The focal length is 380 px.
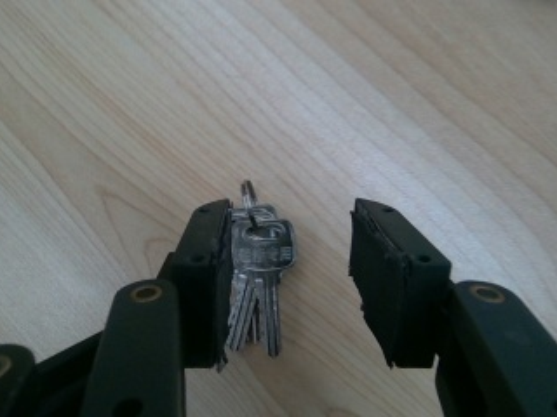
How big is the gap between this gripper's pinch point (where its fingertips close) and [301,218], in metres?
0.042

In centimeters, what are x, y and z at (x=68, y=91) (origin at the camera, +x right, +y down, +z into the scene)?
(-9.1, -5.1, 15.9)

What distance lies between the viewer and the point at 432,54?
0.157 m

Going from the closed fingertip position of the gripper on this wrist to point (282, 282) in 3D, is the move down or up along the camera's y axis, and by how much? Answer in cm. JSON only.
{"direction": "down", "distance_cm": 2.3}

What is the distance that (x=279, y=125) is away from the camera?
15.6cm

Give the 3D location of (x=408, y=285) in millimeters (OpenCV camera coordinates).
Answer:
(25, 15, 74)

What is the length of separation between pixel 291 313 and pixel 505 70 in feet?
0.428

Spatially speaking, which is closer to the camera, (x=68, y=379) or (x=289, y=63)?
(x=68, y=379)

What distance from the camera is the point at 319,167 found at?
0.155 metres

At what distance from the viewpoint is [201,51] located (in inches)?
6.25

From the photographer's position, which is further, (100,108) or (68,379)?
(100,108)

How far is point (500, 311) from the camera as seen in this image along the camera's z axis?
0.066 metres

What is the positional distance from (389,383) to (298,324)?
0.042m

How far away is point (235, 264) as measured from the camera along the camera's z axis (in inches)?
5.63

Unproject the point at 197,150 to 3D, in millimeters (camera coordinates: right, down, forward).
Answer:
(-34, -24, 157)

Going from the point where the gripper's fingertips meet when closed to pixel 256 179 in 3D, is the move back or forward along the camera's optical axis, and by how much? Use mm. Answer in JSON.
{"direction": "forward", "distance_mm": 43}

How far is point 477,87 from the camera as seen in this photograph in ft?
0.510

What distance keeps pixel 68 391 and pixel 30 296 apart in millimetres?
120

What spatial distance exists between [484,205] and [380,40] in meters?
0.079

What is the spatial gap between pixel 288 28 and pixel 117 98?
78mm

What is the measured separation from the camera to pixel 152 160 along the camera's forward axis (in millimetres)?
157

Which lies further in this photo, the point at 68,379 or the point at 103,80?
the point at 103,80

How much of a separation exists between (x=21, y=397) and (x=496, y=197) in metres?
0.162

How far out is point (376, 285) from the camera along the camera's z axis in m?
0.089

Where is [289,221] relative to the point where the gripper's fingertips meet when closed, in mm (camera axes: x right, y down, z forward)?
(1, -1, 42)
